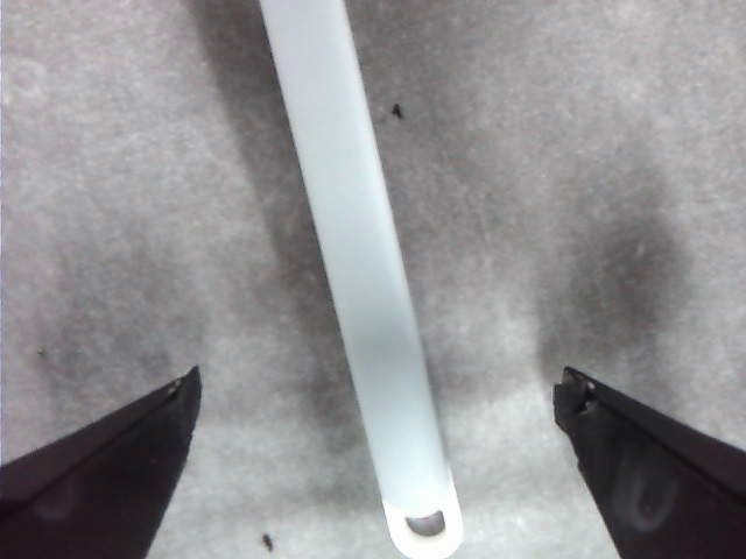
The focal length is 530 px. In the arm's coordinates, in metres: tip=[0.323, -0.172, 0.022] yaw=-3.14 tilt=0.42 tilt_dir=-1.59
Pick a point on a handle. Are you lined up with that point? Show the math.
Handle: at (356, 281)
Spot straight below the gripper: (381, 387)
Error right in the image ≈ -0.006 m
Error up in the image ≈ 0.027 m
Image right, in the arm's axes = (cos(yaw), sin(yaw)) = (cos(-3.14), sin(-3.14)) = (-1.000, -0.002)
Image up, in the arm's axes = (-sin(yaw), cos(yaw)) = (0.002, -1.000)
Move = error right × image right + error up × image up = -0.006 × (-1.000, -0.002) + 0.027 × (0.002, -1.000) = (0.006, -0.027) m
New position = tip + move = (0.323, -0.172) + (0.006, -0.027) = (0.329, -0.199) m
Distance to move = √(0.006² + (-0.027)²) = 0.028 m
Lined up (within 0.02 m)? 0.028 ≥ 0.02, so no
